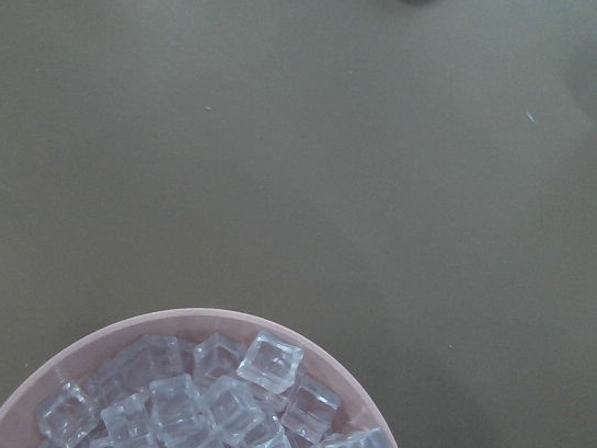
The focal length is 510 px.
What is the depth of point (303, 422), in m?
0.259
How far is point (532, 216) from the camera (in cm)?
38.7
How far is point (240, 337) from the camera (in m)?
0.255
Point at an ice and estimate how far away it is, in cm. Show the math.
Pixel: (270, 364)
Edge pixels: (246, 351), (295, 374)
Size in the image = √((295 − 246)² + (374 − 351)²) = 54 px
Physical size ≈ 2.5 cm
Depth = focal length × physical size / size in the image = 510 × 2.5 / 54 = 23.6 cm
